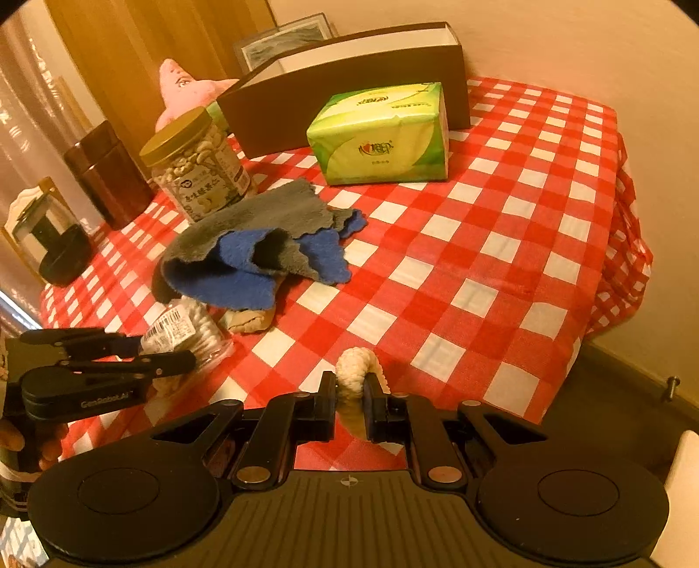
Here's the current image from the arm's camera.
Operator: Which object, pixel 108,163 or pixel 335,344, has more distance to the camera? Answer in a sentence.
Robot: When pixel 108,163 and pixel 335,344 are compared by camera distance, the farther is pixel 108,163.
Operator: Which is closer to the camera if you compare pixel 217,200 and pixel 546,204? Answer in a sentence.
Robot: The nearer to the camera, of pixel 217,200 and pixel 546,204, is pixel 546,204.
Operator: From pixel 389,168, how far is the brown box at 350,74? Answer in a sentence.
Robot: Pixel 389,168 and the brown box at 350,74 sit about 14.9 cm from each other.
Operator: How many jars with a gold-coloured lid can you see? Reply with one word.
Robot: One
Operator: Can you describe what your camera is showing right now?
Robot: A black gripper is over a table with a red and white checked cloth, holding a pale item, with a grey and blue cloth, a jar, a green and yellow package and a brown box further back.
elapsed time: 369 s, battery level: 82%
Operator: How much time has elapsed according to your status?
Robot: 369 s
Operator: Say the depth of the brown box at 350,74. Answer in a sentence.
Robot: From the lens, the brown box at 350,74 is about 32.7 cm away.
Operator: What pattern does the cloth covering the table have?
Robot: Red and white checks
